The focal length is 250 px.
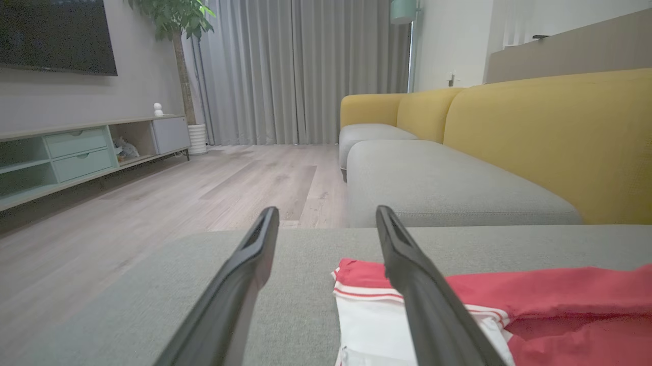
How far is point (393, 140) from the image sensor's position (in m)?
1.473

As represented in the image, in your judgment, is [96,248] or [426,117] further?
[426,117]

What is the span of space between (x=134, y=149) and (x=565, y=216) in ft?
9.304

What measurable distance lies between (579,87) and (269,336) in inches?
39.85

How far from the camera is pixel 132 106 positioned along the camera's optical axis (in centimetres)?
233.0

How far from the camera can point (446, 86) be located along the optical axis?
7.089ft

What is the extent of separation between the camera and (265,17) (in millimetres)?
3172

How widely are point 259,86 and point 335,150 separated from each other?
4.848ft

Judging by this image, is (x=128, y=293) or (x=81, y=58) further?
(x=81, y=58)

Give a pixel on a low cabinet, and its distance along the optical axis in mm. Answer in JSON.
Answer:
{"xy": [76, 152], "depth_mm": 1512}

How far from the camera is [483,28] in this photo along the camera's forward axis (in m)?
1.574

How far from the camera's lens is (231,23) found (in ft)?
10.550

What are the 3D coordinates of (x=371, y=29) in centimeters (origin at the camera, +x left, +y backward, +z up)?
(-59.7, -315.8, 212.8)

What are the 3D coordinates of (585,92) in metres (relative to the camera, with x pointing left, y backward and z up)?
(-0.730, -0.655, 0.285)

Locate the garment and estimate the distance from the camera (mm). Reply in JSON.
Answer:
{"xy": [560, 305], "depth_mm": 211}

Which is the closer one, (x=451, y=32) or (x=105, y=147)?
(x=105, y=147)

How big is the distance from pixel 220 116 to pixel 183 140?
1.127 meters

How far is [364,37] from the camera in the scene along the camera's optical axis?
10.469 ft

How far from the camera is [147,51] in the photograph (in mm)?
2513
